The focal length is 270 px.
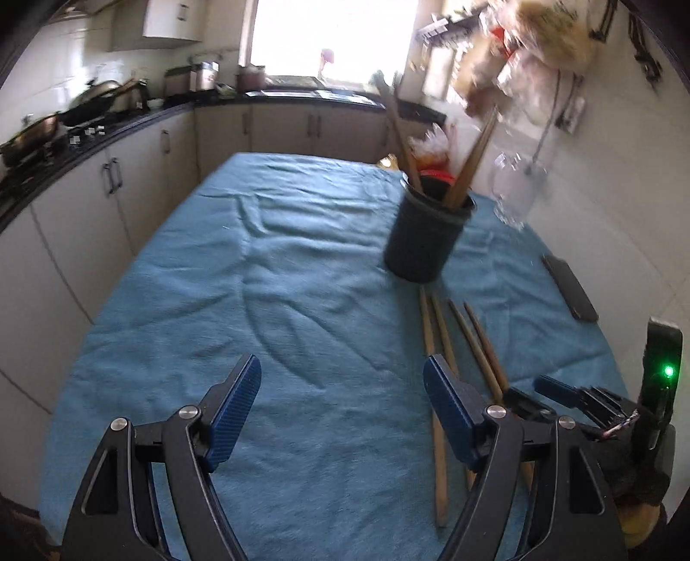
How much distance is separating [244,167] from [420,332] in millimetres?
448

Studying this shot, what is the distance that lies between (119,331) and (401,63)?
2.07m

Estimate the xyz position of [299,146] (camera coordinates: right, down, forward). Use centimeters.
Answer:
(-25.0, -80.0, 134.2)

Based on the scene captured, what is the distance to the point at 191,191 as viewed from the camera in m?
1.38

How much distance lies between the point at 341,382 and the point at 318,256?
0.493 ft

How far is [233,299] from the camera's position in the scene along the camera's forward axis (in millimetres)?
234

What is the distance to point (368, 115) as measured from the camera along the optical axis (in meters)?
1.21

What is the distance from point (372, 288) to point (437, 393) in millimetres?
183

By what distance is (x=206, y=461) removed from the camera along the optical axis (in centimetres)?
5.8

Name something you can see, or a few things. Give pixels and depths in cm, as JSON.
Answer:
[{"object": "dark utensil holder", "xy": [425, 235], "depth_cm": 25.1}, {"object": "blue cloth", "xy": [268, 276], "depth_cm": 26.1}]

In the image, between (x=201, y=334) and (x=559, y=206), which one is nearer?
(x=201, y=334)

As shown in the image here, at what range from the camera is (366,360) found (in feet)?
0.70

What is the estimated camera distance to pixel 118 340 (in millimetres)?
171

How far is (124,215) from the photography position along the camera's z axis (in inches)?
31.13

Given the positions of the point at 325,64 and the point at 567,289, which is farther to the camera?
the point at 325,64

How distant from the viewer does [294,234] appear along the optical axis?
31.9 cm

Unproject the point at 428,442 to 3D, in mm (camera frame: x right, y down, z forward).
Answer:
(64, 115, 166)

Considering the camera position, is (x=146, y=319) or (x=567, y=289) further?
(x=567, y=289)
